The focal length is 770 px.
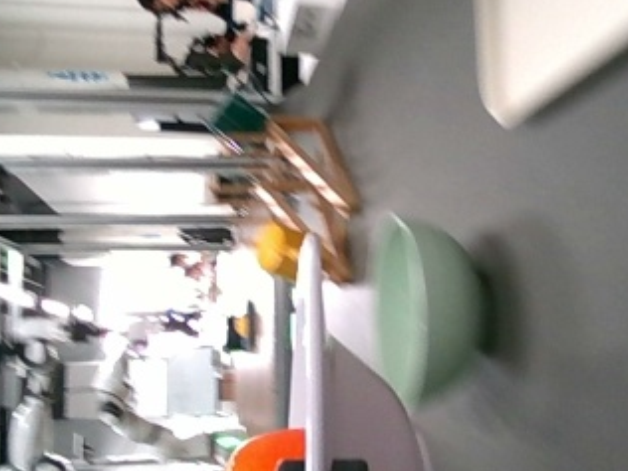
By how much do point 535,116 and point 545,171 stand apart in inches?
1.39

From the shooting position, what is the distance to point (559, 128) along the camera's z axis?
0.406 m

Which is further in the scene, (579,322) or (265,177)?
(265,177)

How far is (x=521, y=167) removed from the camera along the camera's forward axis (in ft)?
1.487

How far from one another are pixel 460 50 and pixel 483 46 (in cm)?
9.6

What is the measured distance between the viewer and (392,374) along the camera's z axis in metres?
0.542

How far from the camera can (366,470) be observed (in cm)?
15.5

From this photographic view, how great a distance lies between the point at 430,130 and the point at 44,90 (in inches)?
38.91

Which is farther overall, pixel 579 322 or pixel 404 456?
pixel 579 322

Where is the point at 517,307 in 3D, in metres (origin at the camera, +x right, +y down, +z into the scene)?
(0.123, 0.043, 0.459)

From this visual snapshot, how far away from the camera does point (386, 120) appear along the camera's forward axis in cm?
78.1

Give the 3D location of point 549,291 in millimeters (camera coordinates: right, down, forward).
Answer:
(130, 31, 416)

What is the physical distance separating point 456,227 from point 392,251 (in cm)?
5.2

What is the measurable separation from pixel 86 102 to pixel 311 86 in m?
0.435

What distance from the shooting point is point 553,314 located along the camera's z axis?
41.1 cm

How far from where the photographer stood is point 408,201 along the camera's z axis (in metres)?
0.701

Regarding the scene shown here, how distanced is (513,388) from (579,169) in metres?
0.150

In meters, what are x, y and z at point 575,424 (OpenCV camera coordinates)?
(0.134, 0.097, 0.385)

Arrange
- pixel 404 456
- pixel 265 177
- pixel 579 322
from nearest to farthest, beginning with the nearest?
pixel 404 456
pixel 579 322
pixel 265 177

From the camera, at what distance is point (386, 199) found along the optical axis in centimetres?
77.8

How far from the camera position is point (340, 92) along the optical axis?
103.6 cm

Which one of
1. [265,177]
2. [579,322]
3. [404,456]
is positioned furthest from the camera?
[265,177]
